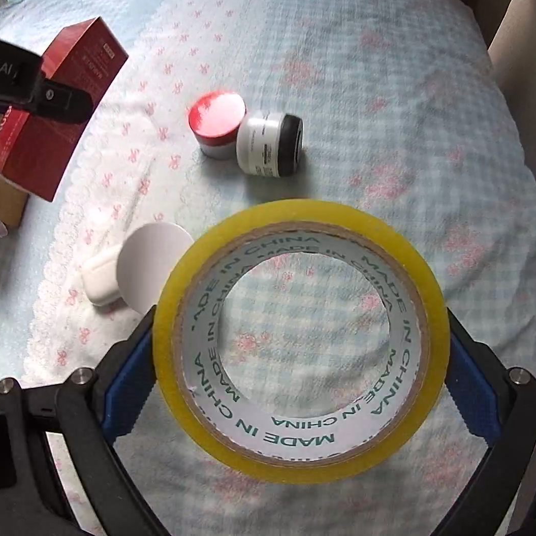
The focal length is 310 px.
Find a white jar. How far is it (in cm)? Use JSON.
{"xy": [267, 147], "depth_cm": 24.0}
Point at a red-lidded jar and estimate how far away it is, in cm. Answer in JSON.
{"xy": [216, 122], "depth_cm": 25.6}
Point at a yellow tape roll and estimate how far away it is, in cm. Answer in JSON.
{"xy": [297, 459], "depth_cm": 8.1}
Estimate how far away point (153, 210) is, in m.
0.27
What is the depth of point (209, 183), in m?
0.28
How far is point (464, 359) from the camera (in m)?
0.08
